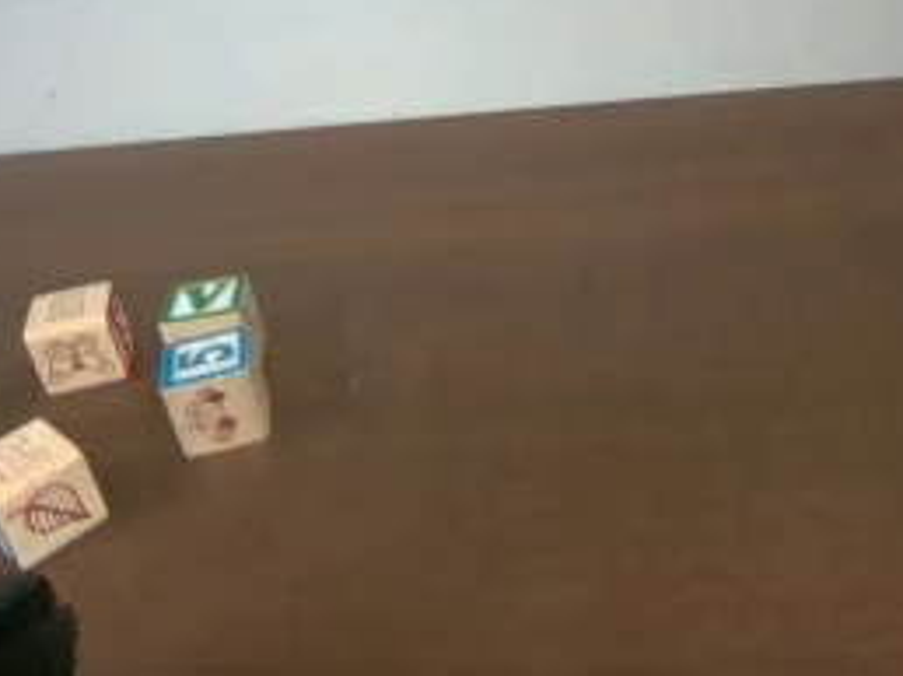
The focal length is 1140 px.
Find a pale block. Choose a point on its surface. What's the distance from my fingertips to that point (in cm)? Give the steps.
Where the fingertips would meet: pixel (603, 638), depth ~ 9.5 cm
Pale block: pixel (29, 481), depth ~ 34.9 cm
Forward = object depth - fingertip depth = 34.9 - 9.5 = 25.4 cm
Right of the fingertips ~ -17.8 cm
Down from the fingertips ~ 4.6 cm
Total distance = sqrt(forward**2 + right**2 + down**2) = sqrt(25.4**2 + (-17.8)**2 + 4.6**2) = 31.4 cm
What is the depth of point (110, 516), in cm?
37.3
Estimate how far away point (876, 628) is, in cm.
30.3
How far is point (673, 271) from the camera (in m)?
0.470
